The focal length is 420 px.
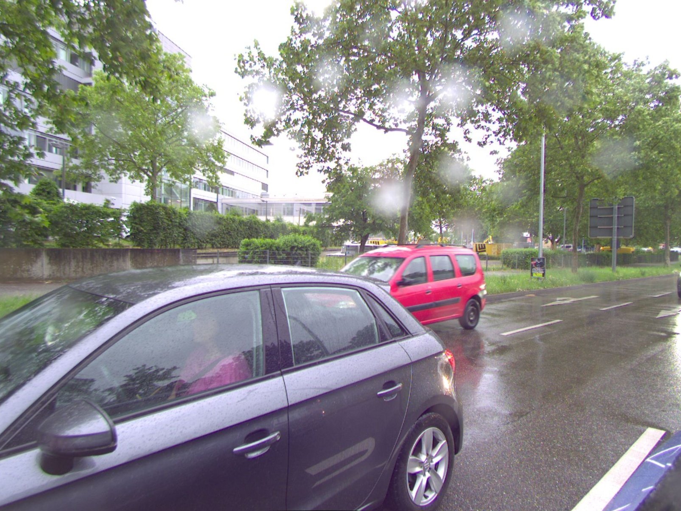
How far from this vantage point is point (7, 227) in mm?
13822

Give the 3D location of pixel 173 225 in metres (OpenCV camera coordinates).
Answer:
(-7.49, -1.31, 18.54)

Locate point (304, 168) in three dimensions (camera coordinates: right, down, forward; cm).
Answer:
(-125, -284, 1430)

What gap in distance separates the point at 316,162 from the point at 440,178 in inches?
201

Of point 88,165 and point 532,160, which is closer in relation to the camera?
point 532,160

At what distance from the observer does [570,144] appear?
73.7 ft

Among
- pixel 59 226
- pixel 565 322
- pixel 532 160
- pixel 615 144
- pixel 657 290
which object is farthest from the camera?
pixel 532 160

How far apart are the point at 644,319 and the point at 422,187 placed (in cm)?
942

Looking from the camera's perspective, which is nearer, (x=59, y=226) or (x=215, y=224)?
(x=59, y=226)

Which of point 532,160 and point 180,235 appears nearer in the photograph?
point 180,235

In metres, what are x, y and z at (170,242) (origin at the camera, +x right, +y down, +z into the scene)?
(-7.60, -0.58, 18.49)

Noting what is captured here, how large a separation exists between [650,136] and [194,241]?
21.9 metres

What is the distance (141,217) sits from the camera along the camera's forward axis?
17008 mm

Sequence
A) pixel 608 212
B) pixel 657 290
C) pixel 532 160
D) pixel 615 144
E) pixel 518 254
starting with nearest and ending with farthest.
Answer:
pixel 657 290 → pixel 615 144 → pixel 532 160 → pixel 608 212 → pixel 518 254

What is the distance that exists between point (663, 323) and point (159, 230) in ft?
55.5

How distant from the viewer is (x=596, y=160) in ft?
71.1

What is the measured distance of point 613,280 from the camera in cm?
2267

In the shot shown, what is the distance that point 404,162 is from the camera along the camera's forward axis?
16.9m

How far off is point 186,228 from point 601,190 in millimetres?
25305

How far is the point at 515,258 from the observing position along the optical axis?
38.0 meters

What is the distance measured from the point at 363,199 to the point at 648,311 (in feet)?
93.1

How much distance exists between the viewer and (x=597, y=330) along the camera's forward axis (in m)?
8.51

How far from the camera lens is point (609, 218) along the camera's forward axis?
2999 cm
